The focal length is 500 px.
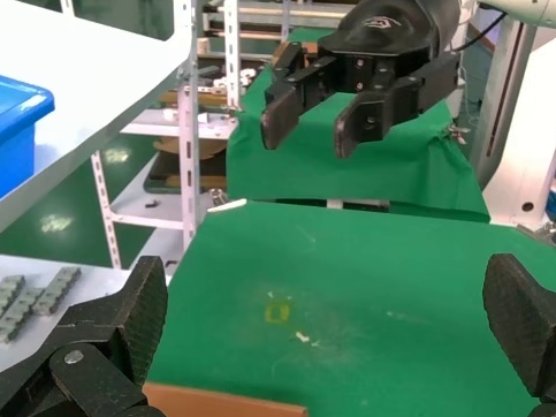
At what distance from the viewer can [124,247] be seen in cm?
213.7

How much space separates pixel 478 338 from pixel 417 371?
0.109 meters

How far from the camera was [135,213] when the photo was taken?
174.2cm

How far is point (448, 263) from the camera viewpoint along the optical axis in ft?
2.527

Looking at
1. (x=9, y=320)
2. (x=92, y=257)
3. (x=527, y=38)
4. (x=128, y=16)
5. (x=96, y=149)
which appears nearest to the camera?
(x=96, y=149)

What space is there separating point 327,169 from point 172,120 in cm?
51.7

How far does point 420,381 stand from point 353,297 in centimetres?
15.9

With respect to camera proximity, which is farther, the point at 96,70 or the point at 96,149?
the point at 96,70

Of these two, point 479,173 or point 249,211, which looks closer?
point 249,211

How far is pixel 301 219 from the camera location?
2.859 feet

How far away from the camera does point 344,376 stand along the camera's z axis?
1.886ft

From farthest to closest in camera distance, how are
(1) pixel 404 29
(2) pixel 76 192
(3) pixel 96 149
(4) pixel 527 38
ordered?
(2) pixel 76 192 → (4) pixel 527 38 → (3) pixel 96 149 → (1) pixel 404 29

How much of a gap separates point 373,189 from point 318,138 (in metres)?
0.215

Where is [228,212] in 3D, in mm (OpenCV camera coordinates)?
(-87, 8, 887)

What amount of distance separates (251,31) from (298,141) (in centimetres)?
147.0

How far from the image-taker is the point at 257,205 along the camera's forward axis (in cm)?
91.2

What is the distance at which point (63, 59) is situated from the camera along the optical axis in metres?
0.625

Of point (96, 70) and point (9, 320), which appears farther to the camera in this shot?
point (9, 320)

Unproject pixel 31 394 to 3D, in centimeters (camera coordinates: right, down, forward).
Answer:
(-5.0, 3.8, 10.1)

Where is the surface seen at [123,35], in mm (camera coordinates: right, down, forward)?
(-211, -236, 702)

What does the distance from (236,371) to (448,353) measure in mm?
263

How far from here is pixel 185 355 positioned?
595 mm

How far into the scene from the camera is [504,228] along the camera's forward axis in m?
0.858
